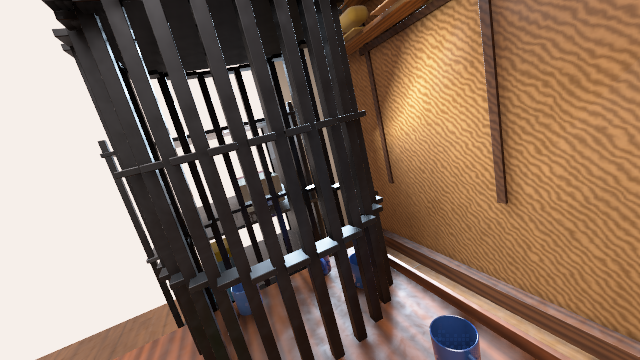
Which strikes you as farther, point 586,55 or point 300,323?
point 586,55

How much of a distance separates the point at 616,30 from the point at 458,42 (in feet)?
2.12

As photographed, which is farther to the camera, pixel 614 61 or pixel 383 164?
pixel 383 164

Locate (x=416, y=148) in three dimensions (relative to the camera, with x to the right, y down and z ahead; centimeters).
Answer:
(76.1, -24.8, 199.8)

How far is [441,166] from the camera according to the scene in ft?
6.01

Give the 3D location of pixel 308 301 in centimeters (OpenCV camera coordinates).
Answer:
(-4.0, 41.9, 87.4)

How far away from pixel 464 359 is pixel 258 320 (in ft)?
1.41

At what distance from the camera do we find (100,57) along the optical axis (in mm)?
490

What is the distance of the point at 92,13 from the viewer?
479 millimetres

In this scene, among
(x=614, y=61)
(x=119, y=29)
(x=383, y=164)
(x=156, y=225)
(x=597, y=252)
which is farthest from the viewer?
(x=383, y=164)

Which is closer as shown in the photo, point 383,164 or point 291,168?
point 291,168

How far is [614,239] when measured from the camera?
43.73 inches

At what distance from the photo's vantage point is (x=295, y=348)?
2.294 feet

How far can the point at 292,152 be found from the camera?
3.805 feet

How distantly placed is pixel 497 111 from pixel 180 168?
1538 mm

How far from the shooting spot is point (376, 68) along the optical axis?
2.13m

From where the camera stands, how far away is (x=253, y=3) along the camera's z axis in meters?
0.63

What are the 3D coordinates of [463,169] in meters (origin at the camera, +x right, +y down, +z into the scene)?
(0.950, -0.070, 1.678)

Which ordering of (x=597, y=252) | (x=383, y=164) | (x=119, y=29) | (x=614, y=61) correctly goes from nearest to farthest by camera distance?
(x=119, y=29)
(x=614, y=61)
(x=597, y=252)
(x=383, y=164)

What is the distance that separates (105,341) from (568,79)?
3.73 m

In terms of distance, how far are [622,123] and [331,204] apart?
1248mm

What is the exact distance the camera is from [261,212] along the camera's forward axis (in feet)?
1.73

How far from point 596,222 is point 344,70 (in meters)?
1.36
